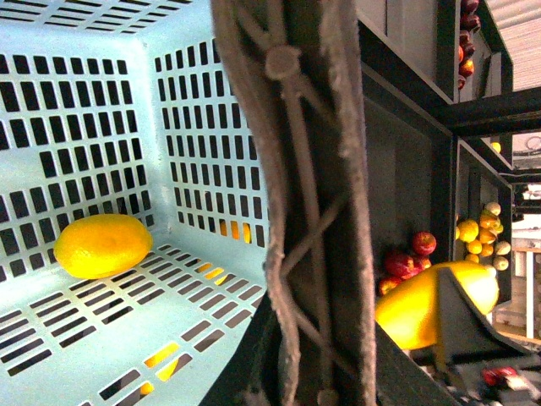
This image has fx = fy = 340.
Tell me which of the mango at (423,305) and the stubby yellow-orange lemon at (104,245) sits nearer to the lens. mango
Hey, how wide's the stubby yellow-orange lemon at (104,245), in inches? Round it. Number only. 2
